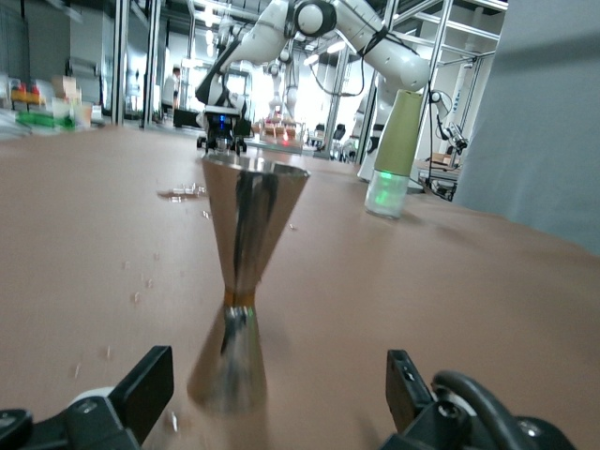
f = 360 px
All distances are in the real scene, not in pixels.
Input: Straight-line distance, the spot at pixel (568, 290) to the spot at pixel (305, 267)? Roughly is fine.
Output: A straight line from the spot at pixel (568, 290) to the spot at pixel (305, 267) would be 34 cm long.
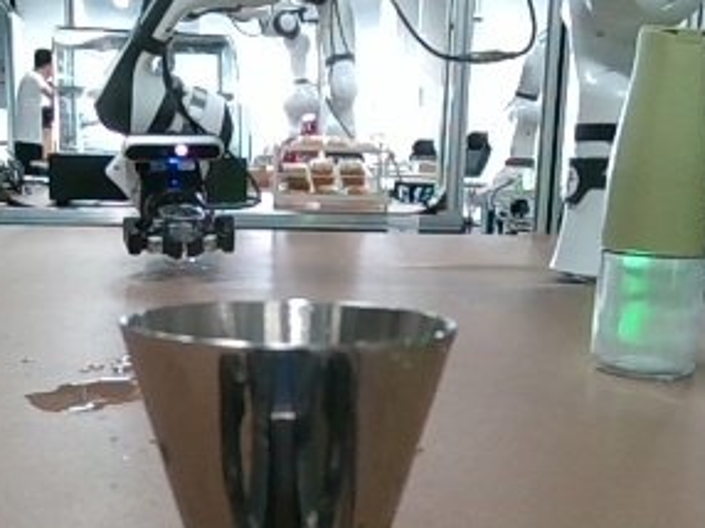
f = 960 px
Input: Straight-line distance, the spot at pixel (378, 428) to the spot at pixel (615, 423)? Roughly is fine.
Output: A straight line from the spot at pixel (378, 428) to the spot at pixel (615, 423) would be 44 cm long.
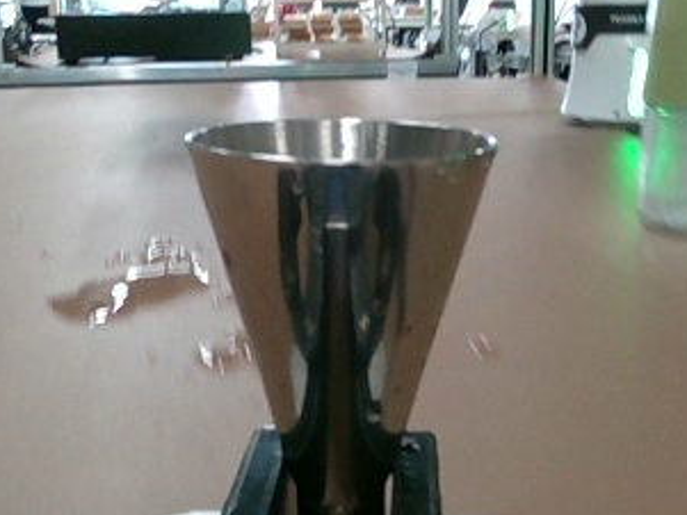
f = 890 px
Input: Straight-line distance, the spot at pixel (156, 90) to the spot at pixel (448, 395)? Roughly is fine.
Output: A straight line from the spot at pixel (156, 90) to the spot at pixel (448, 395) would be 132 cm long.
